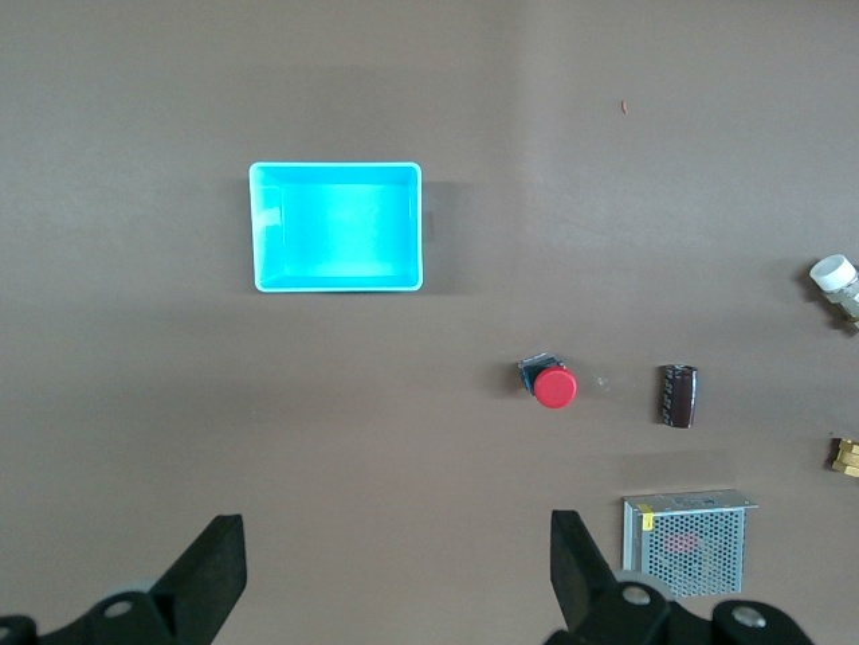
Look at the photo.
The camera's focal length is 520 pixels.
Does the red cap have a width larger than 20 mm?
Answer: Yes
